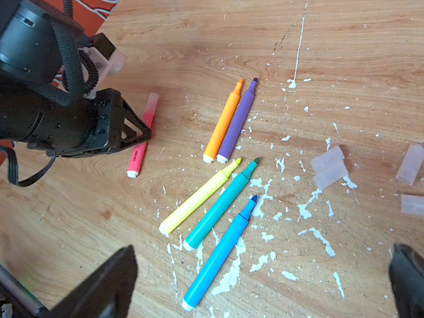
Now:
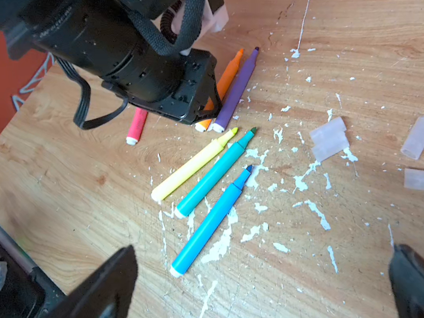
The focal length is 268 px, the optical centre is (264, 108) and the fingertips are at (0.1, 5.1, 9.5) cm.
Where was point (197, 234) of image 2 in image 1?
[207, 266]
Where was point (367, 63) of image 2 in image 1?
[360, 92]
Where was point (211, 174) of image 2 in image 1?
[218, 205]
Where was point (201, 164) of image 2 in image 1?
[207, 195]
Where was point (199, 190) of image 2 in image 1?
[207, 221]
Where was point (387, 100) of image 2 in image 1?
[380, 128]
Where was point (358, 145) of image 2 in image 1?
[356, 172]
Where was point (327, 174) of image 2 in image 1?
[329, 201]
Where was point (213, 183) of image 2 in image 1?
[220, 214]
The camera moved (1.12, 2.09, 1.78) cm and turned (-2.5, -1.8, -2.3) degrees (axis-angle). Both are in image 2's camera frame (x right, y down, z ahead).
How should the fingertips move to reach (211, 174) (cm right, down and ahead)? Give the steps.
Match in image 1: (218, 205)
Lens distortion: small, but non-square pixels can throw off triangulation
Depth by eye ≈ 29.9 cm
Right of the camera ≈ -5.9 cm
Down from the camera ≈ 6.9 cm
Offset = (right, down, depth) - fingertips = (-5.9, 6.9, 29.9) - (0.1, 5.1, 9.5) = (-6.0, 1.8, 20.4) cm
Between the fingers? no
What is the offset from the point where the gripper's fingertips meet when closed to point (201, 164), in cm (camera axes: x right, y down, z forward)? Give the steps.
Match in image 1: (207, 195)
Lens distortion: small, but non-square pixels can throw off triangulation
Depth by eye ≈ 31.5 cm
Right of the camera ≈ -7.4 cm
Down from the camera ≈ 6.1 cm
Offset = (right, down, depth) - fingertips = (-7.4, 6.1, 31.5) - (0.1, 5.1, 9.5) = (-7.5, 1.0, 22.0) cm
Between the fingers? no
